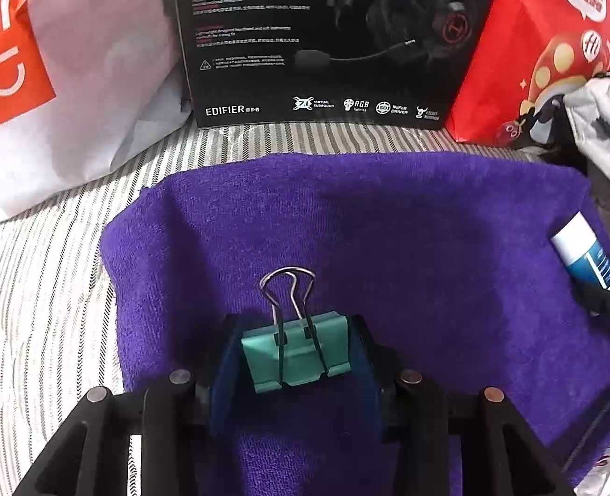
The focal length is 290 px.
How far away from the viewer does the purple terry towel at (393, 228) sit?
Somewhere near 15.3 cm.
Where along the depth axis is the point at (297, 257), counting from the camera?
Somewhere near 14.2 cm.
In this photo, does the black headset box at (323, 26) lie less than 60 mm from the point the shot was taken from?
No
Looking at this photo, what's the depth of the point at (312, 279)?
About 13.6 cm.
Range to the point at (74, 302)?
Roughly 12.7 cm.
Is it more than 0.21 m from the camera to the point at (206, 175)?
No
